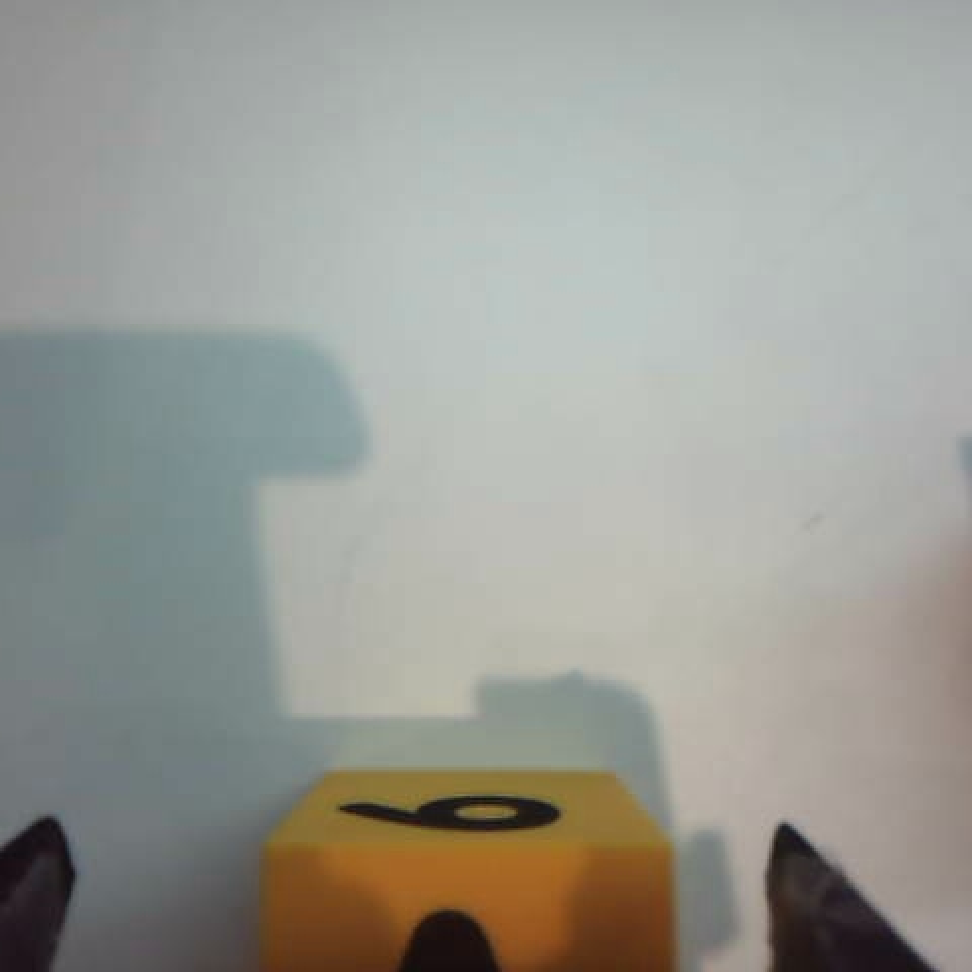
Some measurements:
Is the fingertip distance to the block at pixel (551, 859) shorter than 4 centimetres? Yes
